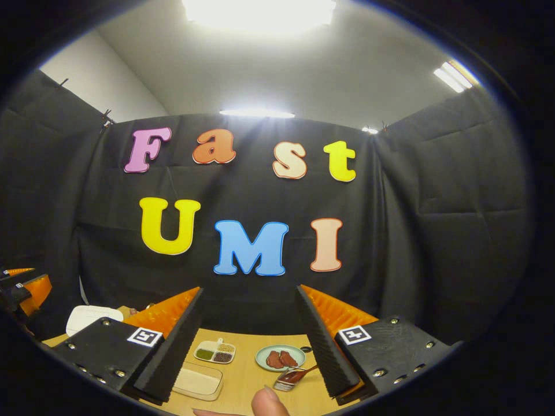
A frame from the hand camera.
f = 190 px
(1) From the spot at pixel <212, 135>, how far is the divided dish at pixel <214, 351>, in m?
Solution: about 1.184 m
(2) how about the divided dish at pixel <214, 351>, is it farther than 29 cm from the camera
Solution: yes
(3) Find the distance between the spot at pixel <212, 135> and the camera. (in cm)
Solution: about 89.2 cm
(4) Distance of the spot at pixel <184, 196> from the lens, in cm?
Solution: about 82.0 cm
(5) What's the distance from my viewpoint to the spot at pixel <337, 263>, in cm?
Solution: about 90.9 cm
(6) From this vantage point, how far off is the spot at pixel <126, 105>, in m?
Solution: about 1.522 m
